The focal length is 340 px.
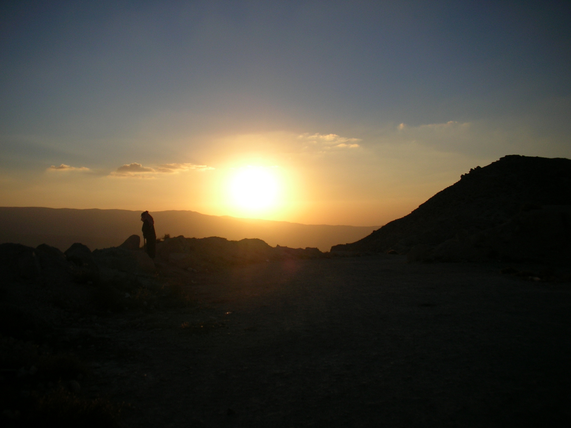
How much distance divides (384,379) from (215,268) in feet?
43.1

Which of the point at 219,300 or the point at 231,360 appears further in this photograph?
the point at 219,300

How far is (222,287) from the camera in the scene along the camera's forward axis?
12.8 metres

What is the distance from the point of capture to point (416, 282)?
12.6m

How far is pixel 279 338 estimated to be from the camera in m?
6.64

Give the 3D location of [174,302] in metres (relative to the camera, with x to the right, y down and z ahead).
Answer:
(-3.07, 2.44, 9.40)

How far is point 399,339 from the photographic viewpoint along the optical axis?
6.25m

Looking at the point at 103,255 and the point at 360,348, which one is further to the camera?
the point at 103,255

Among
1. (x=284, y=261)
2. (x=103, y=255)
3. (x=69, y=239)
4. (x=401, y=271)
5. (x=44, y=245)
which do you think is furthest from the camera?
(x=69, y=239)

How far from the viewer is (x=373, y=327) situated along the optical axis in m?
7.05

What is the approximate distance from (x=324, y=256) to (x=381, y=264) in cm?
501

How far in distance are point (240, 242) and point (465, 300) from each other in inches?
584

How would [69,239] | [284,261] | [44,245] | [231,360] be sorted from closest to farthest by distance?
[231,360], [44,245], [284,261], [69,239]

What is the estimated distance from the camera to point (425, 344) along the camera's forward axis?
232 inches

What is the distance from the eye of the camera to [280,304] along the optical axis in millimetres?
9594

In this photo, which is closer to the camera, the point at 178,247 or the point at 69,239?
the point at 178,247

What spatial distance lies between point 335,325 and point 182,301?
451 cm

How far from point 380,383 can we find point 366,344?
152 centimetres

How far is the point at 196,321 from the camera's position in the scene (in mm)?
7805

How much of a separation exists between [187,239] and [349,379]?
623 inches

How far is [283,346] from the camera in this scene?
6141mm

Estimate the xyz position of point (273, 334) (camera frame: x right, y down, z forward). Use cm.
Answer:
(-24, 245, 689)

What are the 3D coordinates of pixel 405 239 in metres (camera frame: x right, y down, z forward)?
(11.01, 2.35, 31.17)
